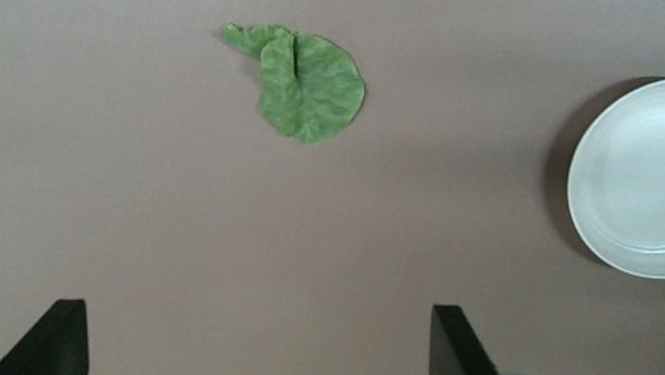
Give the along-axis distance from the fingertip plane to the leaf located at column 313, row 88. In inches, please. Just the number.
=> 15.9
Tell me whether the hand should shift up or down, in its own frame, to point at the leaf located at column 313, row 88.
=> up
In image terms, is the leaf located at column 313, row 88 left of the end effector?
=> No.
